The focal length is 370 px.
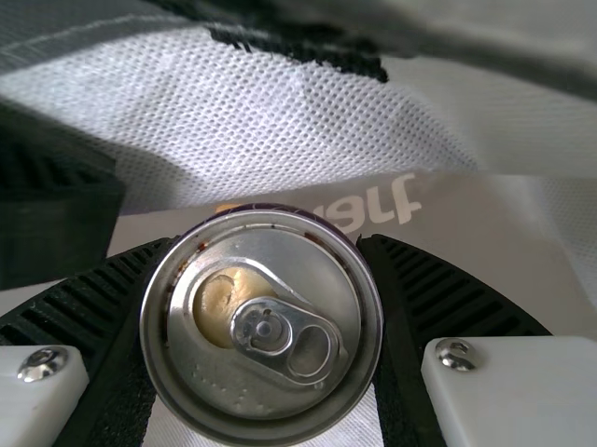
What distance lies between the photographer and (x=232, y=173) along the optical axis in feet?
0.251

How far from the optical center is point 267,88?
68mm

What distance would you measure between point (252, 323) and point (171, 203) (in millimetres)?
32

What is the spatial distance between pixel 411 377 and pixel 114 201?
63 mm

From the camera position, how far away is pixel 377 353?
0.085 metres

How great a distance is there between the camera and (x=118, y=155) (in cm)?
7.1

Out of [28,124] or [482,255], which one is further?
[482,255]

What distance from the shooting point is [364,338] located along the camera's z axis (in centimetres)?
8.7

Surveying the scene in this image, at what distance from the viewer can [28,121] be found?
0.212ft

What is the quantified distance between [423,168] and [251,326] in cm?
5.2

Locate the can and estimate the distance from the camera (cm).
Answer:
[262, 316], 8.2 cm

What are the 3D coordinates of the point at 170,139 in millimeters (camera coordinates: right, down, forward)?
(-25, -16, 72)

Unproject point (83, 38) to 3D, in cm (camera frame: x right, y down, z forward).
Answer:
(-3.6, -3.1, 6.1)

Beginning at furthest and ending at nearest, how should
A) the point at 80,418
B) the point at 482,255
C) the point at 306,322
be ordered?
the point at 482,255 > the point at 306,322 > the point at 80,418

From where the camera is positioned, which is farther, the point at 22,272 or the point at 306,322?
the point at 306,322

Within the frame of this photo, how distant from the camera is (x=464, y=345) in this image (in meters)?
0.066

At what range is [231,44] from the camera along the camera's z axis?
0.063 m
